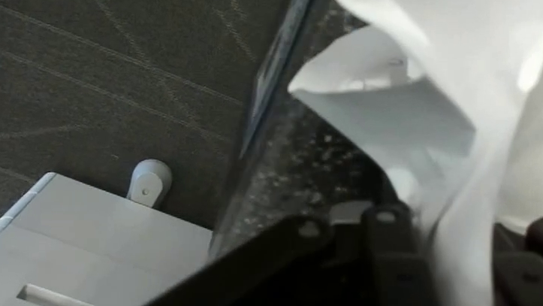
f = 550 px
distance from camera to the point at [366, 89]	5in
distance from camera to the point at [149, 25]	39in
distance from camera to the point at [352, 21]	6in
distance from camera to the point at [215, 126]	42in
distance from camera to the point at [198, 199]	44in
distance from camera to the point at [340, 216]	7in
